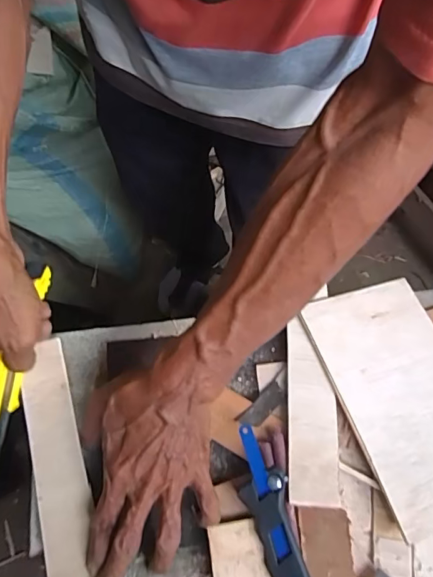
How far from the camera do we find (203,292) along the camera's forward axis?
1.110 m

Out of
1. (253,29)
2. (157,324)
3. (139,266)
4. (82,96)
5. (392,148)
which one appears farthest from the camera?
(139,266)

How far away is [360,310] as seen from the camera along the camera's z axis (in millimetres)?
460

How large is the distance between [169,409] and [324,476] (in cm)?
14.8

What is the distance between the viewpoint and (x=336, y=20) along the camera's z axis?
372 millimetres

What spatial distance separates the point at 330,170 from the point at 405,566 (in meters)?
0.318

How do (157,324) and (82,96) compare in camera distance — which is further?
(82,96)

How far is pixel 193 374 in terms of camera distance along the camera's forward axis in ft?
1.056

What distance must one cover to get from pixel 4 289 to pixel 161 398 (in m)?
0.135

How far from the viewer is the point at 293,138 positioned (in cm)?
47.1

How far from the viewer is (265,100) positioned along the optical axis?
1.445 ft

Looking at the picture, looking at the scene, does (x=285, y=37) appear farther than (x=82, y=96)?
No

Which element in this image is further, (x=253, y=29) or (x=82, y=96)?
(x=82, y=96)

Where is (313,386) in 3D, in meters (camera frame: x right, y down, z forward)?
(0.089, 0.089, 0.416)

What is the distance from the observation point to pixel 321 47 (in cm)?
39.5

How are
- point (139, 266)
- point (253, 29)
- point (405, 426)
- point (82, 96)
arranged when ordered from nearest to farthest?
point (253, 29), point (405, 426), point (82, 96), point (139, 266)

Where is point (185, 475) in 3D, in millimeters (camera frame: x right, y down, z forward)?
(-24, 143, 355)

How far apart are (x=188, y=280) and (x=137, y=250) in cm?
15.4

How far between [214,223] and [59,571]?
2.558 ft

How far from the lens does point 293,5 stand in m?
0.342

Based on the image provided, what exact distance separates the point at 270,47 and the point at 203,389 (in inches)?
11.03

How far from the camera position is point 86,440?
388 millimetres

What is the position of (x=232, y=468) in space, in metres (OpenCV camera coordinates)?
(0.014, 0.156, 0.401)
